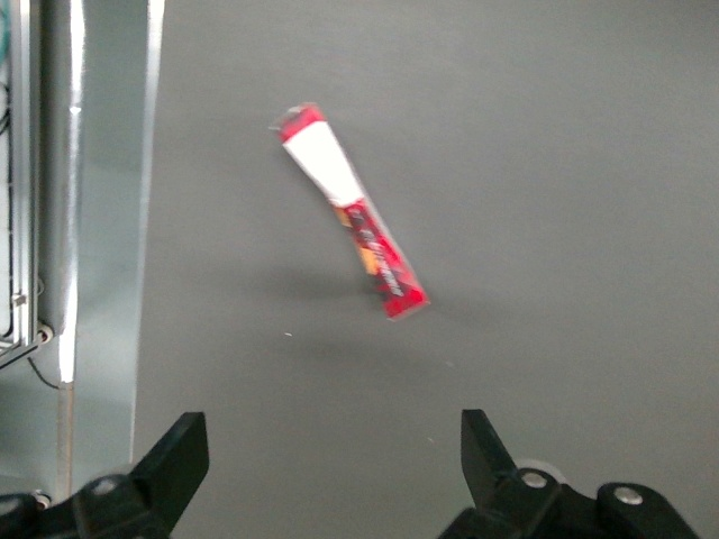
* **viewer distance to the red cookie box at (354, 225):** 390 mm
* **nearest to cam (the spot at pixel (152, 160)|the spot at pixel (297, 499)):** the spot at pixel (152, 160)
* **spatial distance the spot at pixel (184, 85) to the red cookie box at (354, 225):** 257 mm
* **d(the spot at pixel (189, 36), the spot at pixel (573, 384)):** 607 mm
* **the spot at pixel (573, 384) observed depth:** 556 mm
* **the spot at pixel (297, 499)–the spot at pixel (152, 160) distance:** 484 mm
